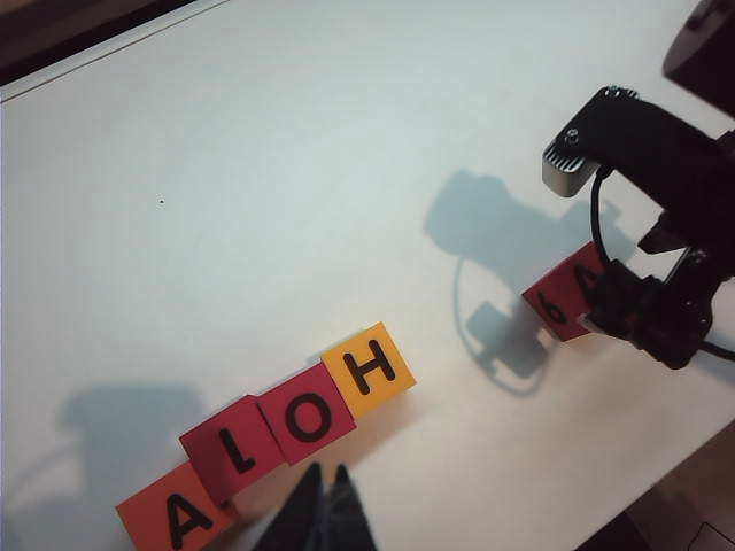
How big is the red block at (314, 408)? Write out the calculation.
Actual size ≈ 5.0 cm
Opposite edges: (272, 432), (340, 395)
Apparent size = √((340 − 272)² + (432 − 395)²) = 77 px
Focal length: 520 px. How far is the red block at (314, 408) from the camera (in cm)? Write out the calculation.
Distance = focal length × actual size ÷ apparent size = 520 × 5.0 ÷ 77 = 33.8 cm
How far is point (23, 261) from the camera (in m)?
0.415
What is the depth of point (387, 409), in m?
0.403
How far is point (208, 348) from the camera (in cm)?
40.7
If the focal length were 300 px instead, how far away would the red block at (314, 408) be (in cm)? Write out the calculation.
Distance = focal length × actual size ÷ apparent size = 300 × 5.0 ÷ 77 = 19.5 cm
